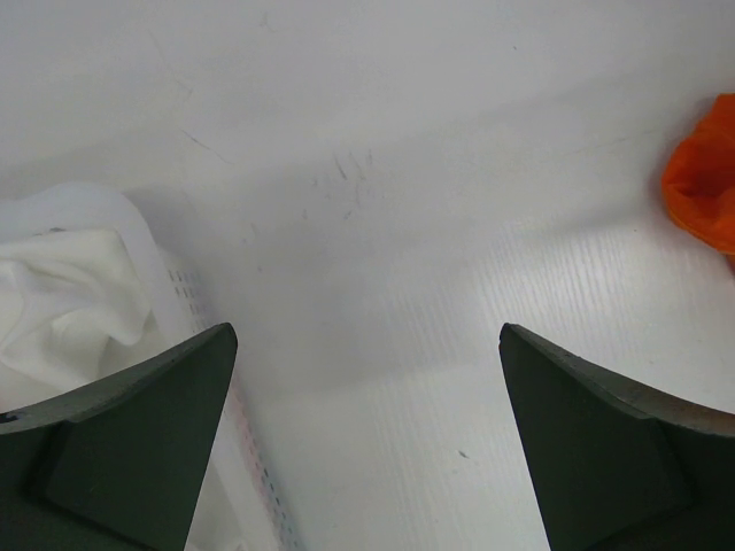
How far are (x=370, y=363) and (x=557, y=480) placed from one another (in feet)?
0.665

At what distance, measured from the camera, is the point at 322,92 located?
11.71 inches

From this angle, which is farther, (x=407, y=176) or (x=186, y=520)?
(x=407, y=176)

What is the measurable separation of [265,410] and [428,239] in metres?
0.163

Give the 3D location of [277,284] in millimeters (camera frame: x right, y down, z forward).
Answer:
(-63, 1, 309)

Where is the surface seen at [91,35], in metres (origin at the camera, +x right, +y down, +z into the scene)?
(-0.197, -0.175, 0.315)

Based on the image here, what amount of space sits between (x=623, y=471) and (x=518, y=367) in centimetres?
5.6

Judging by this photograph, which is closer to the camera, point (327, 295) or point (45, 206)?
point (45, 206)

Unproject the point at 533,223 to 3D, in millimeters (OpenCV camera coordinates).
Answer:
(104, -38, 285)

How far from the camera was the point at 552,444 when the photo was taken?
0.108 metres

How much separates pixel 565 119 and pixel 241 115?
0.694 feet

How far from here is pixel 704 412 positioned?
0.256 feet

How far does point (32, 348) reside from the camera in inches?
7.67

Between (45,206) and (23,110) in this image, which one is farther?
(23,110)

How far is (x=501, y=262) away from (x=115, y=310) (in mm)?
222

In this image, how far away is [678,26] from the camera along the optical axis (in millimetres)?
269

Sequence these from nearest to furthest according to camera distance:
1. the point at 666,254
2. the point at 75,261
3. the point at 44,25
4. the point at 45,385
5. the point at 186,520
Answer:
the point at 186,520 < the point at 45,385 < the point at 75,261 < the point at 666,254 < the point at 44,25

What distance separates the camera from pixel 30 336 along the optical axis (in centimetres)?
19.5

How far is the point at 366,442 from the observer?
1.007 feet

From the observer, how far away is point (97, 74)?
317mm

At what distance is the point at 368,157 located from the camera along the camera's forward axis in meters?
0.296

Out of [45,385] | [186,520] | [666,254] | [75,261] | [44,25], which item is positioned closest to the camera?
[186,520]

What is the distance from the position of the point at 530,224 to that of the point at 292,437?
215 mm
